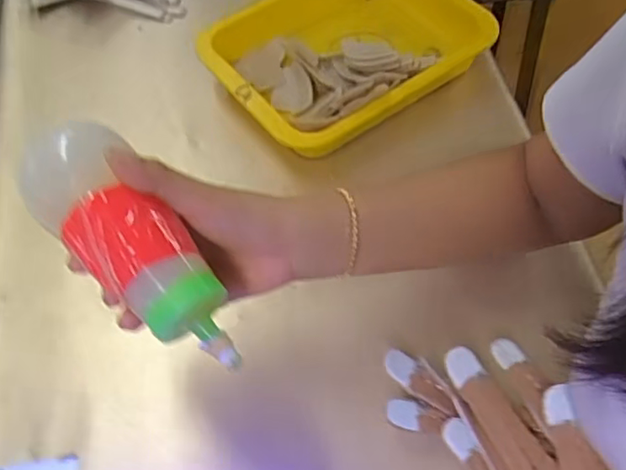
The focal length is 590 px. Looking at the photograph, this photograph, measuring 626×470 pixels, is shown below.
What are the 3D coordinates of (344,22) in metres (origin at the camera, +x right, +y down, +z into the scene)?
(0.033, -0.225, 0.661)

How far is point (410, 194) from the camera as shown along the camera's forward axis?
41.6cm

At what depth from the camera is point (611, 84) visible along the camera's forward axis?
283 mm

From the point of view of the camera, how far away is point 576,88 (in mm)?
312

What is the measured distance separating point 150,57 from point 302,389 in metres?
0.41

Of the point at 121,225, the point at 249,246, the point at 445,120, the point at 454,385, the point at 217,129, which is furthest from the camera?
the point at 445,120

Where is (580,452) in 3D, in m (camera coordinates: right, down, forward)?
(0.169, 0.139, 0.363)

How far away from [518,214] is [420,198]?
0.08m

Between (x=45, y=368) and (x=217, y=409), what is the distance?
0.14 metres

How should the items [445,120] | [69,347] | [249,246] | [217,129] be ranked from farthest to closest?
[445,120]
[217,129]
[69,347]
[249,246]

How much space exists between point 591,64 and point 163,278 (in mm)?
241

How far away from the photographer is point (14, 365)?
45.9 cm

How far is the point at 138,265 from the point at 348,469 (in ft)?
0.73

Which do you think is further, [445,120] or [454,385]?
[445,120]

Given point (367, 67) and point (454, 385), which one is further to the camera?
point (367, 67)

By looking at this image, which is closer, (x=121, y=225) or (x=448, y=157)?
(x=121, y=225)

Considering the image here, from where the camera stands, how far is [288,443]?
422 millimetres

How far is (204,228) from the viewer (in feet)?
1.11

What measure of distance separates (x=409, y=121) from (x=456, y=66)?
3.10 inches

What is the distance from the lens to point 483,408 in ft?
1.27

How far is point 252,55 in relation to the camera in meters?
0.63

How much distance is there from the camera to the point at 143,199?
315mm

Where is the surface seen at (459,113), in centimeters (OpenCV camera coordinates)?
(15.6, -12.7, 64.8)
